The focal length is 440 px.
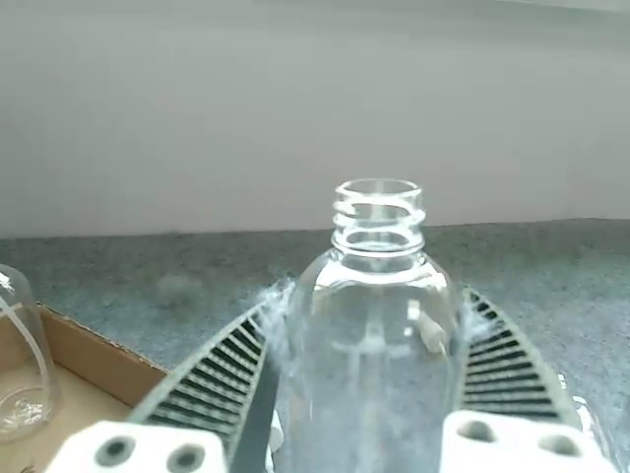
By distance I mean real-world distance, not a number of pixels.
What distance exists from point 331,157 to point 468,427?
0.401 metres

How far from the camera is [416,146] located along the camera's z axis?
0.472 m

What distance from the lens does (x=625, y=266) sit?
1.502 ft

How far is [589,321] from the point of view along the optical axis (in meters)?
0.374

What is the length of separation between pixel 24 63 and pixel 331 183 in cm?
29.5

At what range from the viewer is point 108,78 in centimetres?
38.9

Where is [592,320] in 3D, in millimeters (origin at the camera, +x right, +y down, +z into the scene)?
(234, 71, 375)

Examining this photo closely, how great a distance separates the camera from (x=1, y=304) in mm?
218

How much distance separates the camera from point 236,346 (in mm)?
110

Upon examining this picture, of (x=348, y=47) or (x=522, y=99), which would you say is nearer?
(x=348, y=47)

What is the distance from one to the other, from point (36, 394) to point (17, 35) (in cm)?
28.8

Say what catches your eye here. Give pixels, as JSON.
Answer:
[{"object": "upright clear bottle", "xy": [369, 326]}]

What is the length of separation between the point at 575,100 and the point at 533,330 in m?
0.273

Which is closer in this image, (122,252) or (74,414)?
(74,414)

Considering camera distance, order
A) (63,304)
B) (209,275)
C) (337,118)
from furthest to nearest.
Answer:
(337,118)
(209,275)
(63,304)

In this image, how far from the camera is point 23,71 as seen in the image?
1.228ft

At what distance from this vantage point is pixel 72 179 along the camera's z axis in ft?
1.393

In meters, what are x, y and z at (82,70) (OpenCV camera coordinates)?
(-0.199, -0.142, 0.382)
